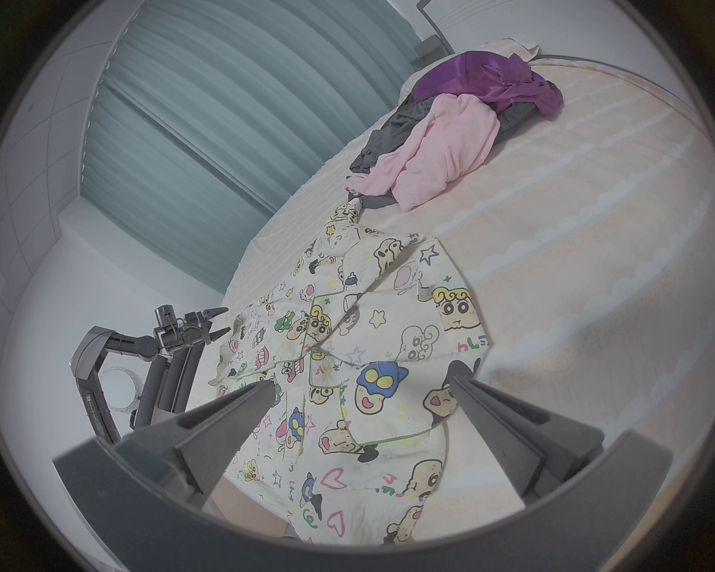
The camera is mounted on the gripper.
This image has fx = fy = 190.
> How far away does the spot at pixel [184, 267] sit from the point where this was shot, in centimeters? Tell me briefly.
From where the picture was taken, the spot at pixel [184, 267] is about 194.5 centimeters away.
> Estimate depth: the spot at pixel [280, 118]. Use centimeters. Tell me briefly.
Along the camera's viewing axis, the spot at pixel [280, 118] is 103.6 centimeters out.
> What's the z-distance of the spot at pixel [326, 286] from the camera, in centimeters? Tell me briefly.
The depth of the spot at pixel [326, 286] is 31.1 centimeters.
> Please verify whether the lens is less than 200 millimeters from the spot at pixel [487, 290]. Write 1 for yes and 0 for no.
1
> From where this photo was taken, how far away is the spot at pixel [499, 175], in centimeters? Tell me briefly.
The estimated depth of the spot at pixel [499, 175] from the camera is 19.0 centimeters.
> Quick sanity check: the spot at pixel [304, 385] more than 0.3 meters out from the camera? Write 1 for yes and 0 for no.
0
